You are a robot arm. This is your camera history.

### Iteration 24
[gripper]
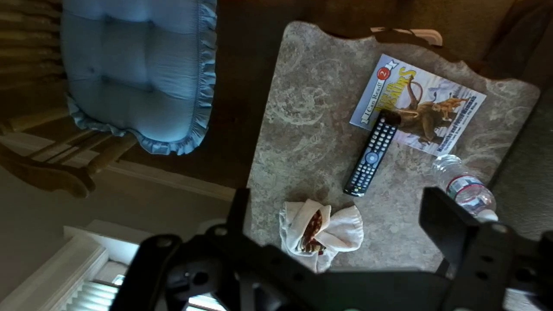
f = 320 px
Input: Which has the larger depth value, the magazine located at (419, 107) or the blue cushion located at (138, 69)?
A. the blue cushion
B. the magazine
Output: A

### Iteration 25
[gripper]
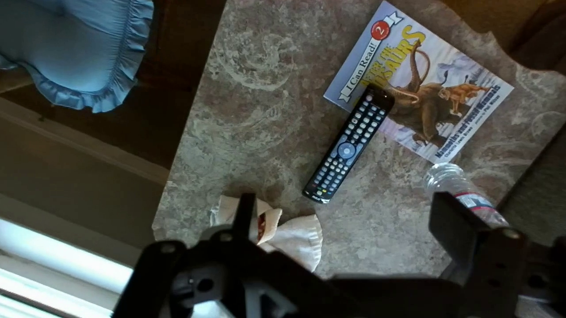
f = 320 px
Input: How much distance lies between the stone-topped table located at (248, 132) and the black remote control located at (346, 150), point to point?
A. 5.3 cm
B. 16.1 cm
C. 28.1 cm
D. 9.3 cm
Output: B
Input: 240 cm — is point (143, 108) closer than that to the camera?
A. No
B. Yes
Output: B

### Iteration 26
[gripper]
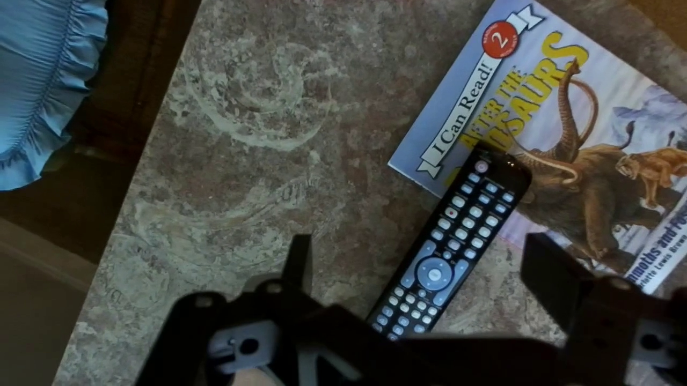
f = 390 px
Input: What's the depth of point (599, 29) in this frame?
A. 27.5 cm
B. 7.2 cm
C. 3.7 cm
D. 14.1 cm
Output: A
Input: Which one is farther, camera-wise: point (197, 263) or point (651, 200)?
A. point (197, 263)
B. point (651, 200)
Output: A

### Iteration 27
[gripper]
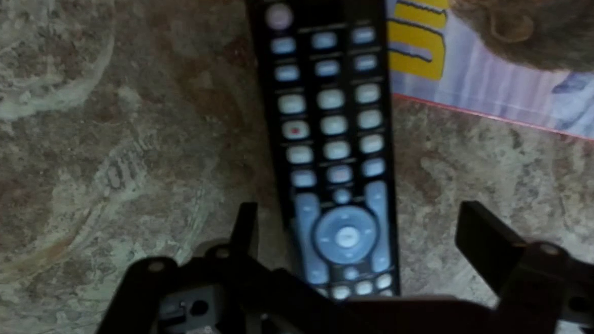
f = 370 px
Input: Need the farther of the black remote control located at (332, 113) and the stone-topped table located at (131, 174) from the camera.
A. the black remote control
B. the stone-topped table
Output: B
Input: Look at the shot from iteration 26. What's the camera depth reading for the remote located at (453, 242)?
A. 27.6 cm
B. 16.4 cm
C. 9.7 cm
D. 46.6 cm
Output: A
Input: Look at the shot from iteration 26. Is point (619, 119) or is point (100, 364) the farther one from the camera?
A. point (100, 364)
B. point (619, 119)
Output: A

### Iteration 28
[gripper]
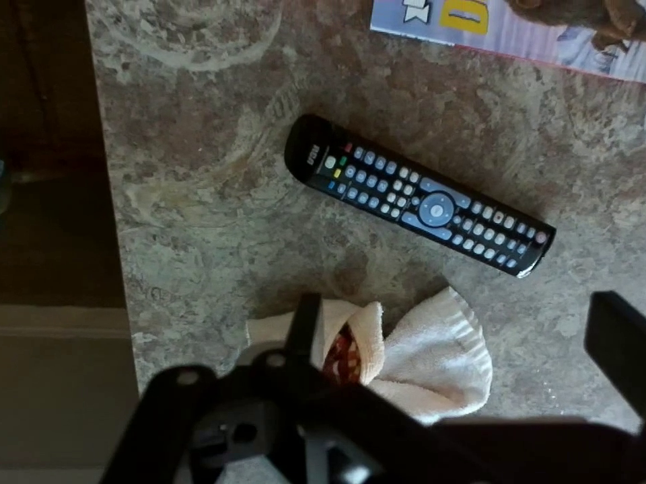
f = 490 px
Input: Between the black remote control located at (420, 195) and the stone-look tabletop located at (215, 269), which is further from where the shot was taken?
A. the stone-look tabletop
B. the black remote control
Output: A
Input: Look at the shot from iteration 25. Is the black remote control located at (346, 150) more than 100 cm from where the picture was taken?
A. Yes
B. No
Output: B
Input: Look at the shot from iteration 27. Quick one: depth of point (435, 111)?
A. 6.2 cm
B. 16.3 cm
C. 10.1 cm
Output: B
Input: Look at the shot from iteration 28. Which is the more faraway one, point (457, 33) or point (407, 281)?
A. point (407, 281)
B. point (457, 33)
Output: A
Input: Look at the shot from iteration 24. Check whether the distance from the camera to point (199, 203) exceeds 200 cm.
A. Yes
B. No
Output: B
